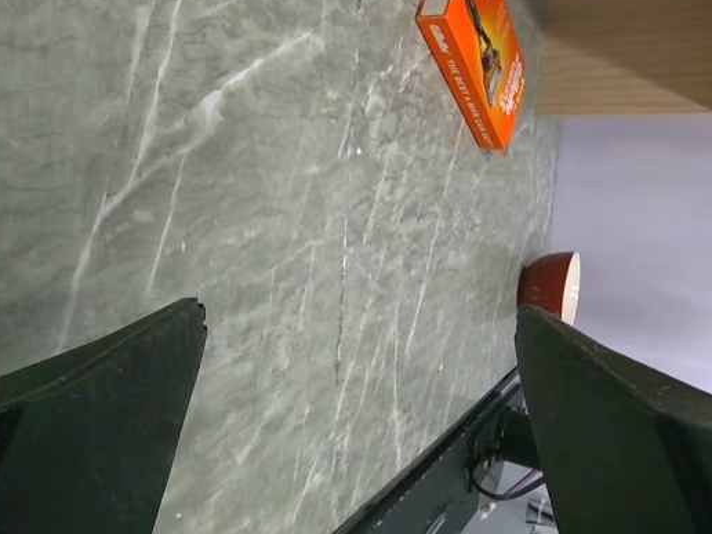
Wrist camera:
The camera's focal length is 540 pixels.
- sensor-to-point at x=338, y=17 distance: 298 mm
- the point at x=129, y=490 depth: 109 mm
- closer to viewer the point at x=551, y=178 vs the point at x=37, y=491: The point at x=37, y=491
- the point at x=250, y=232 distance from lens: 262 mm
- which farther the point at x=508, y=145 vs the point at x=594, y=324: The point at x=594, y=324
